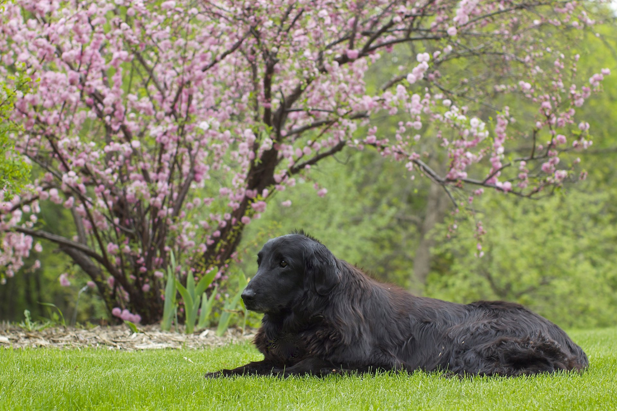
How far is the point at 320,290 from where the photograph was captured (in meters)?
3.79

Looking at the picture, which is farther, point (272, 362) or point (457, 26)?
point (457, 26)

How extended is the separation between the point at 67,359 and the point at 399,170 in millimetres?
15317

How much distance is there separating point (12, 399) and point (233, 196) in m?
4.97

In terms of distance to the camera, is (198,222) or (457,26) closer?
(457,26)

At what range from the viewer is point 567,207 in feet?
52.5

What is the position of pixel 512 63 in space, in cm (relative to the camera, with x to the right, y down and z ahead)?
(344, -239, 946)

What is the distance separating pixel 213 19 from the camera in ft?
21.1

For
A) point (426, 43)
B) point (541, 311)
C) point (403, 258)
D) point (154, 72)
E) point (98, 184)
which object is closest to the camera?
point (98, 184)

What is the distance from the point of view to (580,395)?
2.84 metres

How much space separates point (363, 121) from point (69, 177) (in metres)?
3.59

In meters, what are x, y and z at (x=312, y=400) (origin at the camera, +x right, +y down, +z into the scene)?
(0.02, 0.97, 2.79)

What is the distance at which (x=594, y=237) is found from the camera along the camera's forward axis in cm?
1512

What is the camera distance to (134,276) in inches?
279

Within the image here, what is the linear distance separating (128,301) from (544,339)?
5.52 metres

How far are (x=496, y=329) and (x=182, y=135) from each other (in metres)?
4.52

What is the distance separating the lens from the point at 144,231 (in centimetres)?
704

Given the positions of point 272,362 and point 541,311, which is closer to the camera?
point 272,362

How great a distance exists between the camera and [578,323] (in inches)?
560

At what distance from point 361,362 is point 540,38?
6648mm

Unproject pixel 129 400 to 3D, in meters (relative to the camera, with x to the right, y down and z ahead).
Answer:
(-0.87, 0.95, 2.74)

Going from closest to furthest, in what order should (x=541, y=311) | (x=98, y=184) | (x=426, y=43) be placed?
(x=98, y=184) → (x=426, y=43) → (x=541, y=311)

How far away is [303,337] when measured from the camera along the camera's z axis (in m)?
3.73
